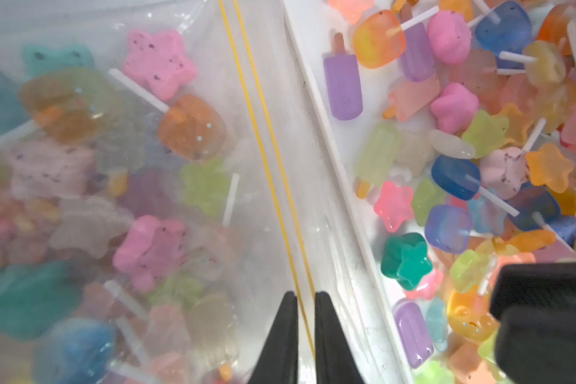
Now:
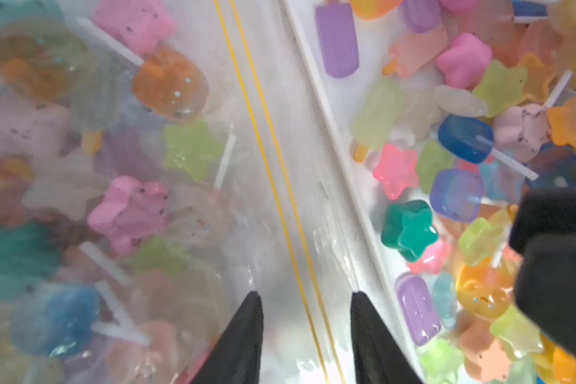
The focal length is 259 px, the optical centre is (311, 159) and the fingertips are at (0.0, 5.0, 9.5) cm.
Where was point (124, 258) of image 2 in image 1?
[143, 294]
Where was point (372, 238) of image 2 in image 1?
[373, 267]
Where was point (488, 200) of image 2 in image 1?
[475, 233]
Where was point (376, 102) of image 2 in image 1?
[377, 143]
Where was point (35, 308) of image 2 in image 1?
[54, 345]
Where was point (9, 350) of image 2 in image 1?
out of view
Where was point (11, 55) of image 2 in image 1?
[47, 103]
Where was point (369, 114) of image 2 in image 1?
[371, 153]
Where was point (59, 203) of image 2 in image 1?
[83, 243]
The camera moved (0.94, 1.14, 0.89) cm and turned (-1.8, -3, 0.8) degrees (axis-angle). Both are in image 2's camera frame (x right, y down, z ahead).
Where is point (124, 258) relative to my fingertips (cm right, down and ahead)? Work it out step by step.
Match in image 1: (143, 294)
Lens distortion: small
Without the rotation = (143, 294) rotated by (1.8, 3, -0.8) degrees = (166, 282)
Shift in x = 166 - 124 = 42 px
Pixels from centre = 166 - 311 = -145 px
Depth = (focal length * move right - pixels from centre * move ahead) / shift = (259 * 0.94 - (-145) * 0.89) / 42 = (243.46 - (-129.05)) / 42 = 372.51 / 42 = 8.9 cm
Right of the camera ≈ -6.4 cm
Down from the camera ≈ 3.2 cm
Offset = (right, down, depth) - fingertips = (-6.4, 3.2, 8.9) - (0.0, 5.0, 9.5) = (-6.4, -1.8, -0.6) cm
If I closed now, would that point be between the fingertips? no
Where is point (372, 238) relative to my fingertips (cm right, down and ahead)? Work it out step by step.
Match in image 1: (373, 267)
Lens distortion: small, but non-square pixels can throw off triangulation
Depth ≈ 10.8 cm
Right of the camera ≈ 2.6 cm
Down from the camera ≈ 3.1 cm
Offset = (right, down, depth) - fingertips = (2.6, 3.1, 10.8) - (0.0, 5.0, 9.5) = (2.6, -1.9, 1.3) cm
If I closed now, would that point be between the fingertips? no
